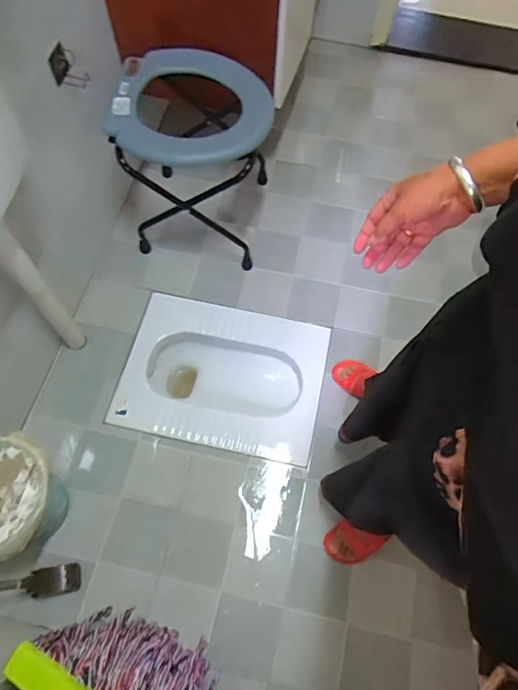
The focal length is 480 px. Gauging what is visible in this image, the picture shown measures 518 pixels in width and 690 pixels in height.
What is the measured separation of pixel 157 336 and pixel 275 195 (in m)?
0.70

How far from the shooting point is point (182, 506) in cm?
123.6

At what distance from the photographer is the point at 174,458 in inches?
50.58

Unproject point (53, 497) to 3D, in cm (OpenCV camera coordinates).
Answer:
(-51.5, 38.4, 121.6)

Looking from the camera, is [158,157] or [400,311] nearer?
[158,157]

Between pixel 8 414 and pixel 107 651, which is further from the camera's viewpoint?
pixel 8 414

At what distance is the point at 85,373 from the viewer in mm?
1404

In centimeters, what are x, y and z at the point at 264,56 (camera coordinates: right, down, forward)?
(1.7, -89.4, 147.6)

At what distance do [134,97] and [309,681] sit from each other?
4.857 feet

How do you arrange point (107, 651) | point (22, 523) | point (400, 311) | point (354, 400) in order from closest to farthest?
point (107, 651) < point (22, 523) < point (354, 400) < point (400, 311)

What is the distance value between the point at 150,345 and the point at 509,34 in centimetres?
220.8

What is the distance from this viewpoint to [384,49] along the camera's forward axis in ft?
7.45

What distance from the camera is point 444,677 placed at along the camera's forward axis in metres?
1.04

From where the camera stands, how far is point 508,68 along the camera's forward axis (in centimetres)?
221.8

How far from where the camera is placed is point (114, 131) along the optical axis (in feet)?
3.92

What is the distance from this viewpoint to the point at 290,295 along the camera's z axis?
60.61 inches

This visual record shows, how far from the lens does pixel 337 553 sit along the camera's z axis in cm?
116.6

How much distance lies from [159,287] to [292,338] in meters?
0.46

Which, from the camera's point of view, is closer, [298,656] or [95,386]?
[298,656]

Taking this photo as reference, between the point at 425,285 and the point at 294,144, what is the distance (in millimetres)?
767

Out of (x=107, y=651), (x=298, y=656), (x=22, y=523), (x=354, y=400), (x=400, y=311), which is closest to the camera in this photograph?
(x=107, y=651)

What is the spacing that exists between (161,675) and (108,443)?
67.8 cm

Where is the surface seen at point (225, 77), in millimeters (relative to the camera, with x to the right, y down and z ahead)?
(-91, -723, 1292)
